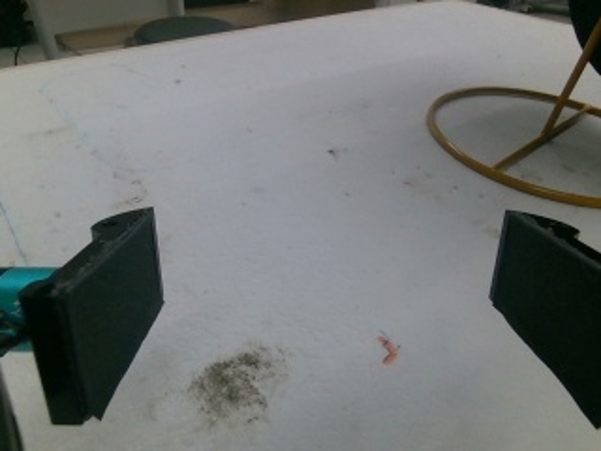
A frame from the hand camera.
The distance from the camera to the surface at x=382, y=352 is 145 mm.
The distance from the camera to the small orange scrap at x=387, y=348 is 146 mm.
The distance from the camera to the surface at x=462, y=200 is 219 mm.
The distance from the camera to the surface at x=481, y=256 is 187 mm.
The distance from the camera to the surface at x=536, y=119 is 306 mm.
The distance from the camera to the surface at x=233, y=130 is 264 mm.
